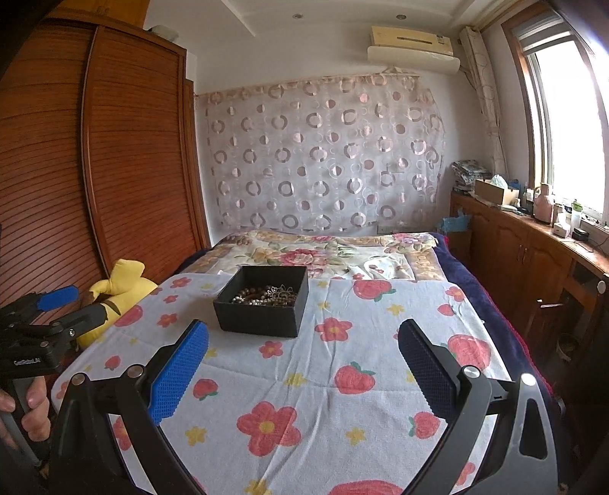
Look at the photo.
- depth reading for point <411, 377> (cm): 23.7
- depth reading for the cloth @ <305, 400> (cm): 22.9
- depth reading for point <354, 299> (cm): 40.6
- depth reading for point <474, 252> (cm): 150.0
- depth reading for point <202, 205> (cm): 222.6
